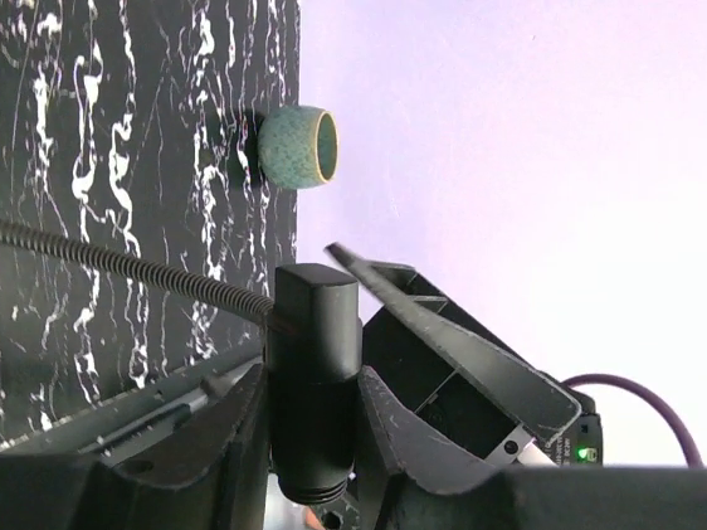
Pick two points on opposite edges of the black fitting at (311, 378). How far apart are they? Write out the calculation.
Actual size ≈ 6.5 cm
Edge pixels: (305, 504), (318, 265)
Size in the image = √((318 − 305)² + (504 − 265)²) = 239 px
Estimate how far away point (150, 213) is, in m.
0.452
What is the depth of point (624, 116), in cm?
66.0
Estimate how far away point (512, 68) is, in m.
0.698
